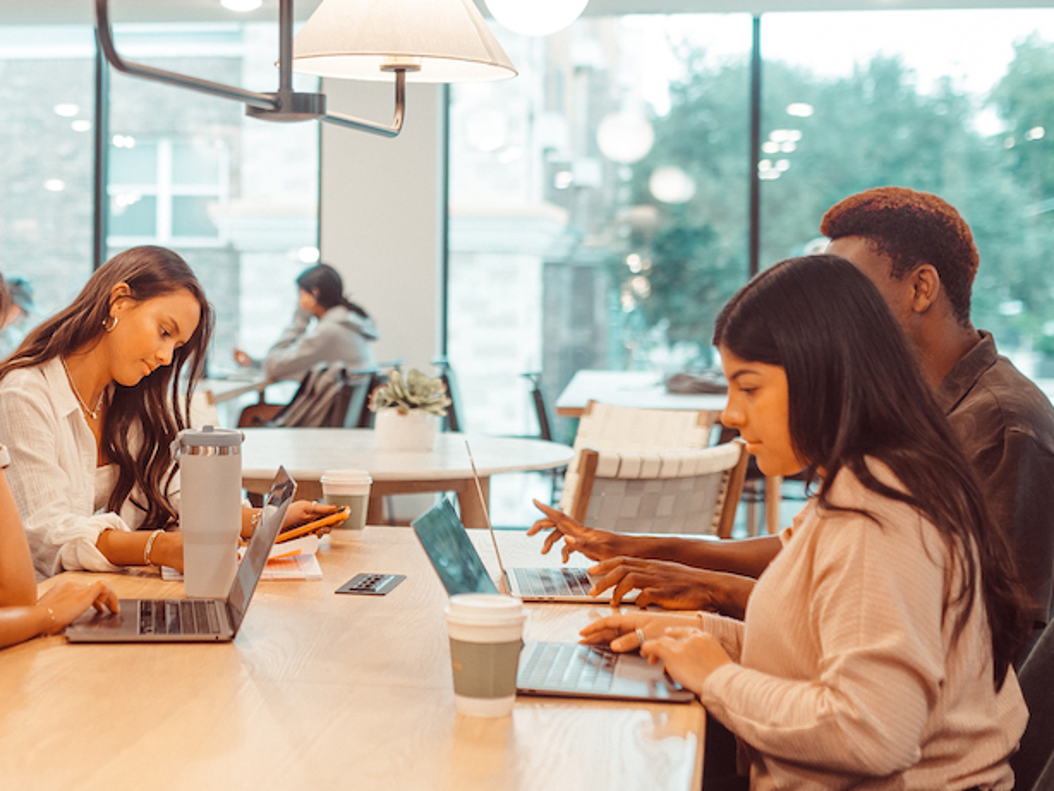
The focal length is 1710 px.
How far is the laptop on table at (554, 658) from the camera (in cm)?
194.5
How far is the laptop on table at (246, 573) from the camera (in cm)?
207.6
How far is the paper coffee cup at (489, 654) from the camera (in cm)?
166.9
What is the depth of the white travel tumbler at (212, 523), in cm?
215.2
